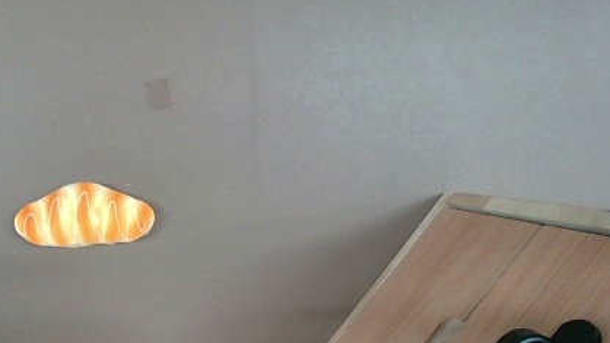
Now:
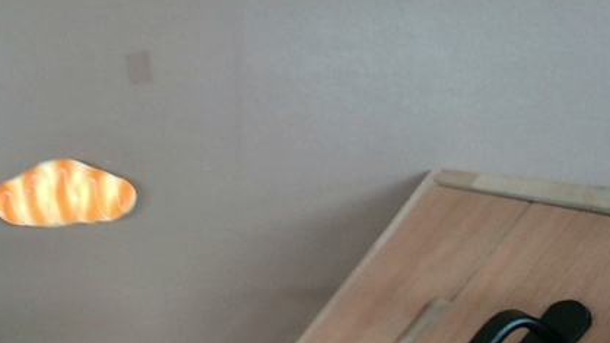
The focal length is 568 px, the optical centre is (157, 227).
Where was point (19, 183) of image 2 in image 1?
[43, 205]
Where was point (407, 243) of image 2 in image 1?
[421, 264]
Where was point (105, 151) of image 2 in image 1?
[126, 174]
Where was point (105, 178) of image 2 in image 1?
[125, 201]
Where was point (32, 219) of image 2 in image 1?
[55, 240]
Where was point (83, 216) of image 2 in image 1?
[104, 237]
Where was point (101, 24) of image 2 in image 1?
[122, 53]
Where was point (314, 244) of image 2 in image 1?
[329, 265]
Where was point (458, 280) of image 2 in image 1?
[471, 301]
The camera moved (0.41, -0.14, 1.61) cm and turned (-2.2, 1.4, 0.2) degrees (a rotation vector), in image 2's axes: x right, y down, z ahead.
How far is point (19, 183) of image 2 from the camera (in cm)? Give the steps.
Same point in image 1: (43, 205)
Lens distortion: small
Without the rotation = (43, 205) rotated by (2.2, -1.4, -0.2) degrees = (28, 183)
Disparity in x = 28 - 19 = 9 px, too small to triangulate
Depth by eye ≈ 52.8 cm
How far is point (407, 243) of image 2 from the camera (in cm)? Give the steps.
Same point in image 1: (421, 264)
Lens distortion: small
Without the rotation = (421, 264) rotated by (2.2, -1.4, -0.2) degrees = (404, 241)
Disparity in x = 404 - 407 = -3 px, too small to triangulate
Depth by eye ≈ 51.6 cm
